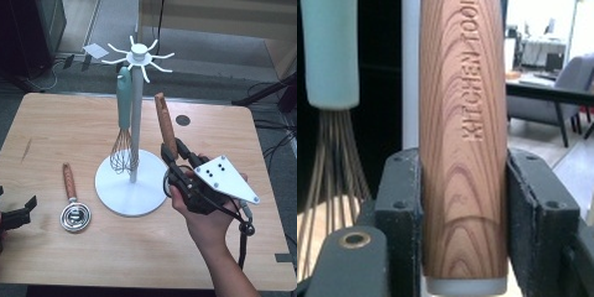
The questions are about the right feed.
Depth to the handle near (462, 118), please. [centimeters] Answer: 9.6cm
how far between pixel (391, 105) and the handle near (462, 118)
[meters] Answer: 1.416m
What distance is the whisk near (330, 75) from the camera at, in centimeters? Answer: 15.5cm
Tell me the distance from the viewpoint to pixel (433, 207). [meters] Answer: 0.094m
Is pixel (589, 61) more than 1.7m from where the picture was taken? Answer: yep
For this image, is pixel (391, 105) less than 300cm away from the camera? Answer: yep
